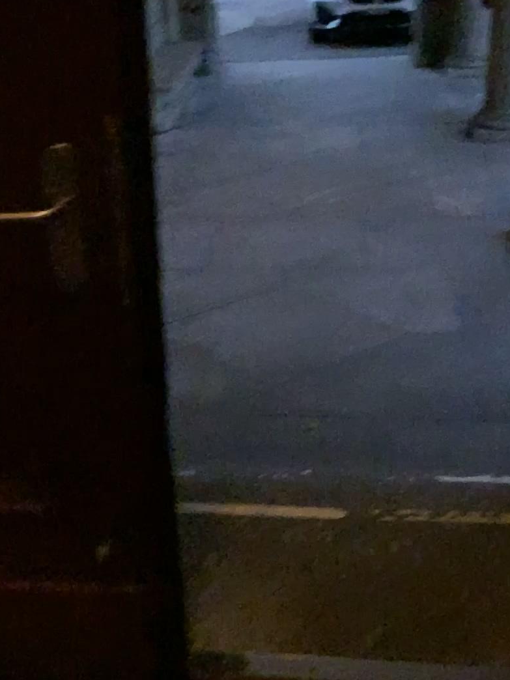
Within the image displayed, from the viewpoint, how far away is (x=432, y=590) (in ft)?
7.62

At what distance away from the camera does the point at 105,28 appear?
1545mm

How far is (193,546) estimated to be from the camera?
98.9 inches

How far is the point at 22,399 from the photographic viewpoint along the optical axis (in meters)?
1.80

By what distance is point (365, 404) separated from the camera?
190 inches

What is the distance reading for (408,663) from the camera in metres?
2.10

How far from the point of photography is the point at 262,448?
4.51 m

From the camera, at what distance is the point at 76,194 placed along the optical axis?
163 centimetres

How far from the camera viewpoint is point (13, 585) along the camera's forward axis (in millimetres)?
1947
